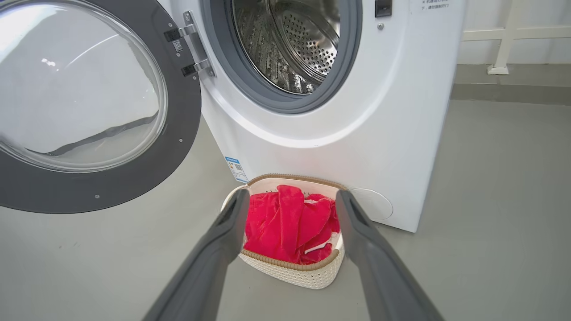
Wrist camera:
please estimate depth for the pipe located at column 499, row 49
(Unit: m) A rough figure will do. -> 0.86 metres
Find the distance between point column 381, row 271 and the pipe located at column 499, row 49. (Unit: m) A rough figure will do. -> 1.30 metres
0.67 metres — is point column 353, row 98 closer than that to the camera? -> yes
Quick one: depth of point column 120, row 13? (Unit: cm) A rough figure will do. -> 38 centimetres
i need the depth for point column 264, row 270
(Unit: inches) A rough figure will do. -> 20 inches
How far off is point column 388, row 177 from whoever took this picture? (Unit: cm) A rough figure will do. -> 44 centimetres
